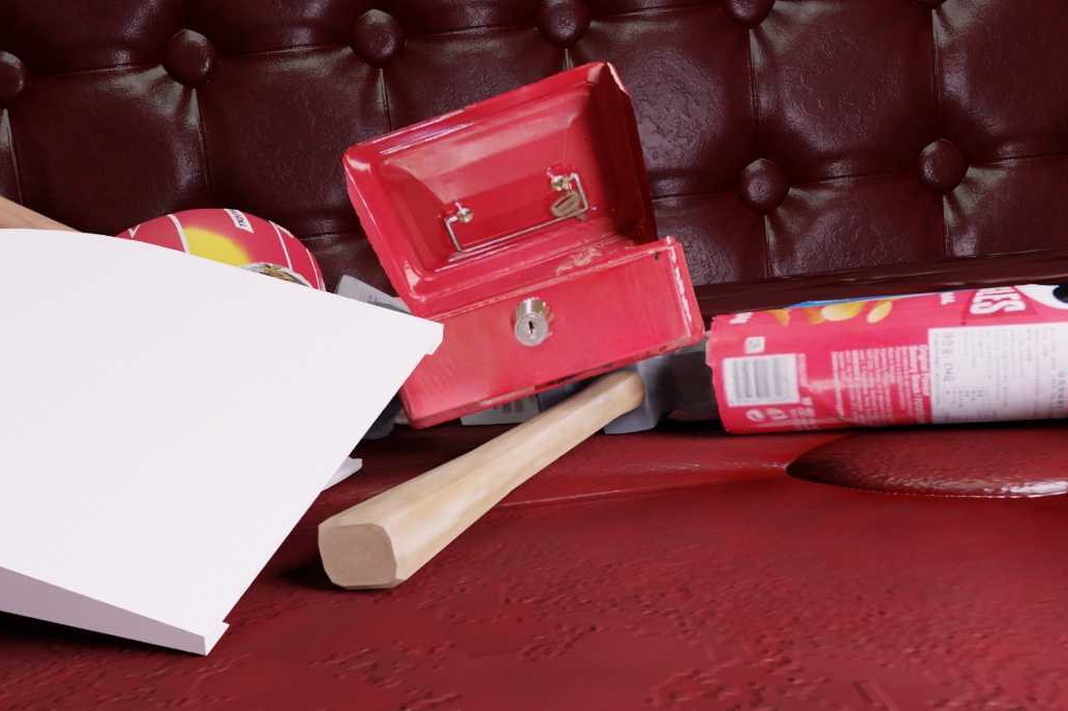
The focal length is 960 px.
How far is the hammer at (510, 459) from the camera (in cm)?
47.2
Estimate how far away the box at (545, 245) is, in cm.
50.9
